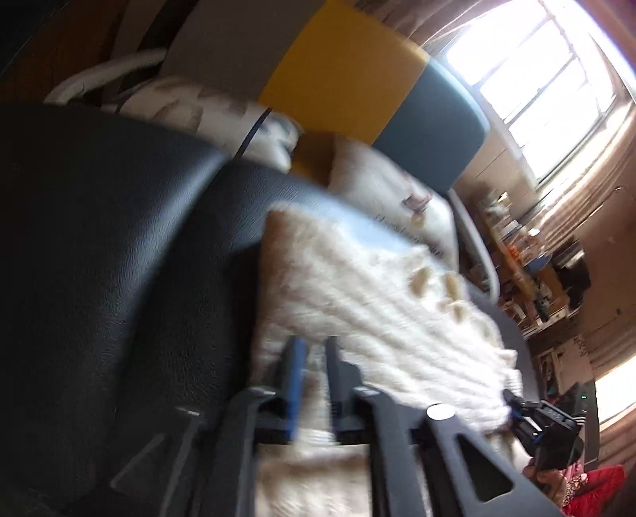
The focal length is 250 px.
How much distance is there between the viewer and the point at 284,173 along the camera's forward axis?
258mm

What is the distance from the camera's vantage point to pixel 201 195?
183 millimetres

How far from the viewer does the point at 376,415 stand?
0.064 m

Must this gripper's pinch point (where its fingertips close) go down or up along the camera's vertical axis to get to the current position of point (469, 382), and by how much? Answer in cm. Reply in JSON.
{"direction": "down", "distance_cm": 6.8}

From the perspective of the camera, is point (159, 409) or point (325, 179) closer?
point (159, 409)

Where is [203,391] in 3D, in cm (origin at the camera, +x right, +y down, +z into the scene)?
(-6.1, 6.4, 11.5)

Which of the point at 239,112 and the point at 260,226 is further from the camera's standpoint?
the point at 239,112

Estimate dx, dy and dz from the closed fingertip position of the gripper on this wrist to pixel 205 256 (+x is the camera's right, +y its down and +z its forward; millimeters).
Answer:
(-75, -49, 28)

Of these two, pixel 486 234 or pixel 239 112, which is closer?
pixel 239 112

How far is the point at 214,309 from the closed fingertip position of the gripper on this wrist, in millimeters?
65

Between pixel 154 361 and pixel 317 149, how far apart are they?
0.719 m

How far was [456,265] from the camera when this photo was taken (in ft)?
2.379

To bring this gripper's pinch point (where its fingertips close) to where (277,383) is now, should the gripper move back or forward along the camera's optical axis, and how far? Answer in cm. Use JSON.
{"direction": "back", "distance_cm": 4.7}

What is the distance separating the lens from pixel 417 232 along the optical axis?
0.636 metres

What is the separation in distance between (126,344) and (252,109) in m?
0.585

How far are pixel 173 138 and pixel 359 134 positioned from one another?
2.064 ft

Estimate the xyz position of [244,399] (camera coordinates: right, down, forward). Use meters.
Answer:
(-0.023, 0.041, 0.072)

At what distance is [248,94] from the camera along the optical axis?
55.8 centimetres

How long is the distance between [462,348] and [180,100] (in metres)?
0.663

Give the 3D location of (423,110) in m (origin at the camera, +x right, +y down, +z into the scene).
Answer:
(0.360, -0.543, 0.606)

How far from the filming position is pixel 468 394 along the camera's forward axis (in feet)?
0.581

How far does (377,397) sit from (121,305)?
142 millimetres

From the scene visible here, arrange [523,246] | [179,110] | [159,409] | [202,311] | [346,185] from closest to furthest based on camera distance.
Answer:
1. [159,409]
2. [202,311]
3. [179,110]
4. [346,185]
5. [523,246]

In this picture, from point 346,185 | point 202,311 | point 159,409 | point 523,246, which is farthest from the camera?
point 523,246

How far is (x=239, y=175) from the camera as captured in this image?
217 millimetres

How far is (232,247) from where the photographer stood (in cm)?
17.3

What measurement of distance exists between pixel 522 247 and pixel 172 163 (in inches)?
61.35
